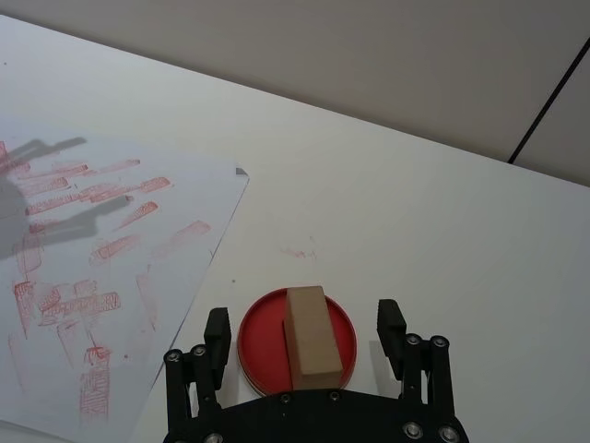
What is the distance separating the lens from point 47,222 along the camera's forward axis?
0.814 ft

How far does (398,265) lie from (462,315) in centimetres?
5.1

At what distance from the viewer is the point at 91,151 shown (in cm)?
30.2

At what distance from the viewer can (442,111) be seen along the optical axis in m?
0.344

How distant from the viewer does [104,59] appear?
39.5 centimetres

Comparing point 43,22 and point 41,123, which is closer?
point 41,123

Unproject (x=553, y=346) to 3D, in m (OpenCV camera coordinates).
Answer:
(0.159, 0.076, 0.220)

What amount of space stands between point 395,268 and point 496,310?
0.224ft

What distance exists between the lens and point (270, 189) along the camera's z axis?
294 mm

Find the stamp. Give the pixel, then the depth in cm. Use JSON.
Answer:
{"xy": [312, 336], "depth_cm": 16.8}

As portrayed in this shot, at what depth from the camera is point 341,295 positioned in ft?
0.763

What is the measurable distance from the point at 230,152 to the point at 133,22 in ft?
0.695

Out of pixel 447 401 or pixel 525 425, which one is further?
pixel 525 425

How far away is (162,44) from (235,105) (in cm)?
12.5

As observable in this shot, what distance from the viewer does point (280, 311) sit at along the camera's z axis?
211 millimetres

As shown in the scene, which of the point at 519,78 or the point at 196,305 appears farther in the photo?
the point at 519,78

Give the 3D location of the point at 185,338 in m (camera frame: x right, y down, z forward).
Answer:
(-0.061, 0.065, 0.204)

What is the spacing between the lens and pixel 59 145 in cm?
30.3
